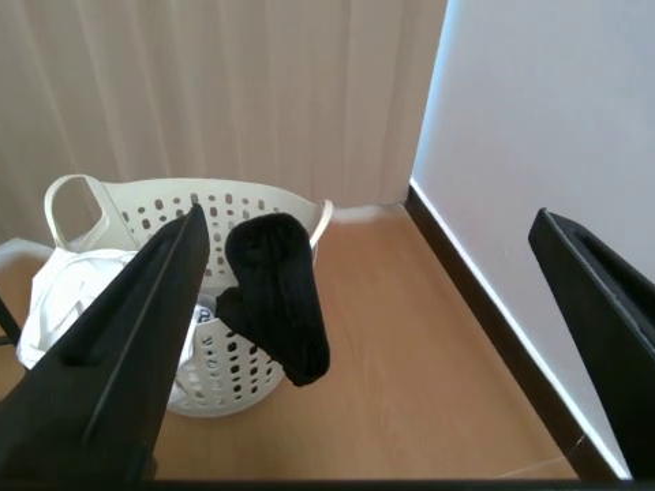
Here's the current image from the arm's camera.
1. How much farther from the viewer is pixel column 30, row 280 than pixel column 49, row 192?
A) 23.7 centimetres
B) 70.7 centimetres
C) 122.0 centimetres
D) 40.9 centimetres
D
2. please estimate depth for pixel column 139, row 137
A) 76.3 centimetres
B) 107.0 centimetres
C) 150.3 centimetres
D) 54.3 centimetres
B
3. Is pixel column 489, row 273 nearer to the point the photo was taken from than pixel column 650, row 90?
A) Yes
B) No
B
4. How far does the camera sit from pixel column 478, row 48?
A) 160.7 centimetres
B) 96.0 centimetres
B
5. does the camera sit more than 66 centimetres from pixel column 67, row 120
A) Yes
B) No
A
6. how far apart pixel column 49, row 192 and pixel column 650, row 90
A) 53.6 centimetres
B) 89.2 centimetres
B
